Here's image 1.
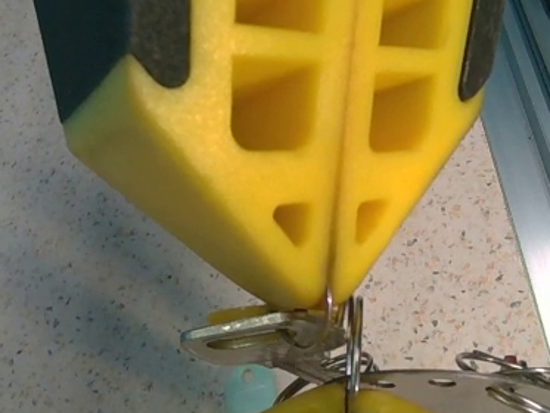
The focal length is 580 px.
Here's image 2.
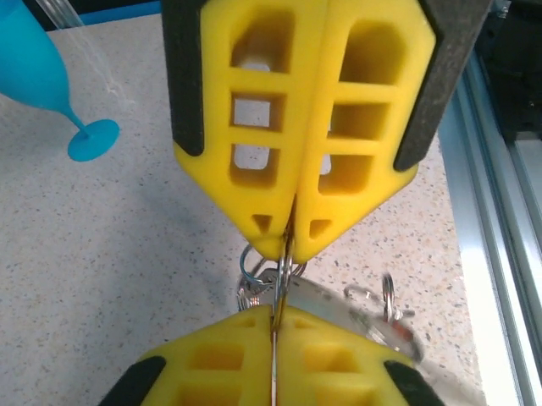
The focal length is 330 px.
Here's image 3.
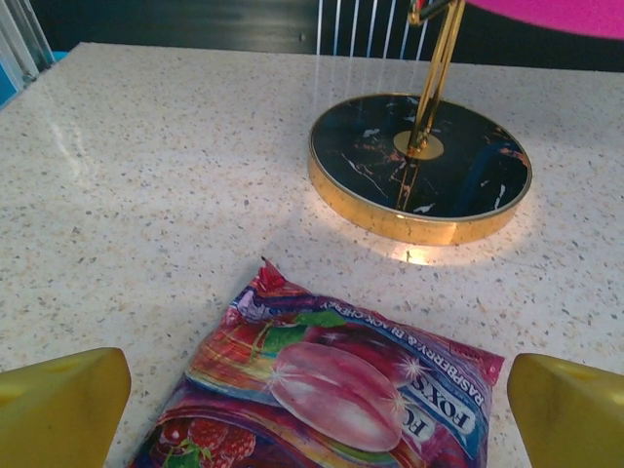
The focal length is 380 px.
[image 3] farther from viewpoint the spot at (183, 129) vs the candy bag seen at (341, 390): The spot at (183, 129).
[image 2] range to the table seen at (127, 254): 33 centimeters.
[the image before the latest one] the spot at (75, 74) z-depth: 55 centimeters.
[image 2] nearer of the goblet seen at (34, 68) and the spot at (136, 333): The spot at (136, 333).
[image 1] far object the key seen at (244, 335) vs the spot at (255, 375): The spot at (255, 375).
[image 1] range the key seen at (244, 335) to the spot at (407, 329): 17 centimeters.
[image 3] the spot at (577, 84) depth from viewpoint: 40 centimeters.
